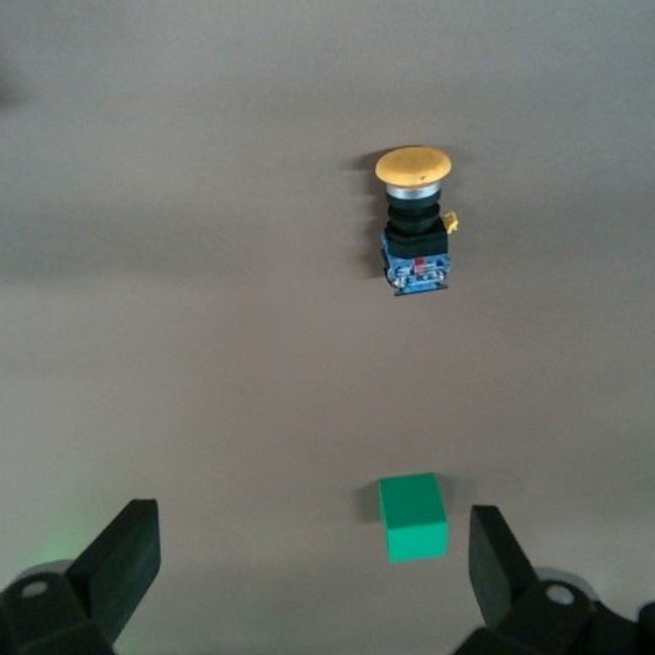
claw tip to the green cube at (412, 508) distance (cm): 28.9
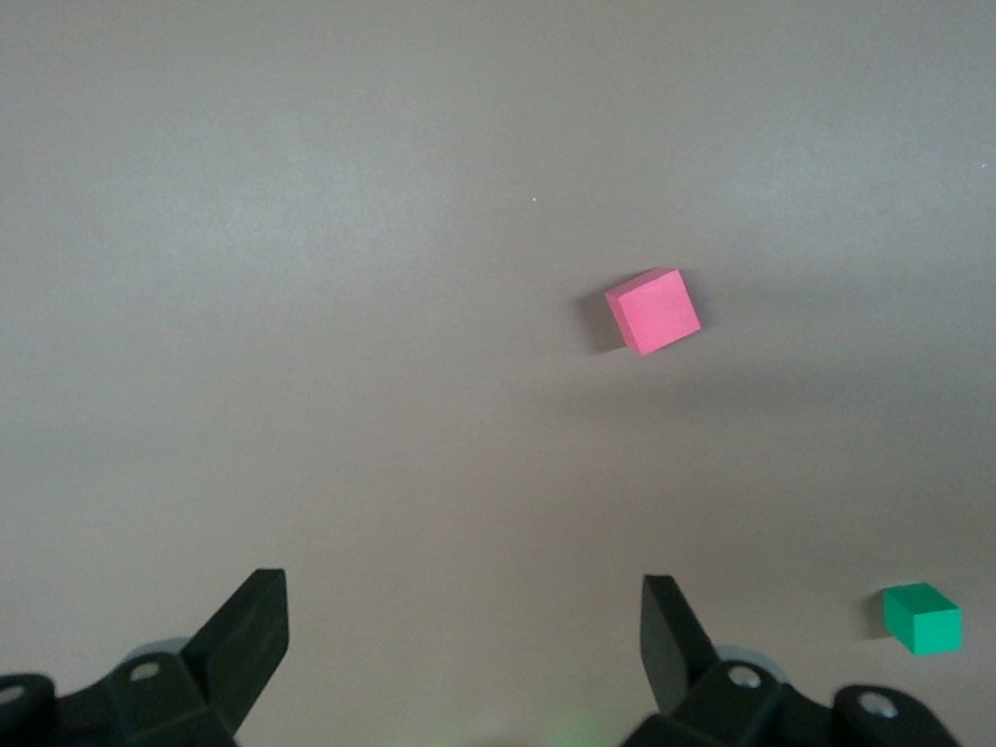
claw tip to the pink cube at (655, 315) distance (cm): 42.2
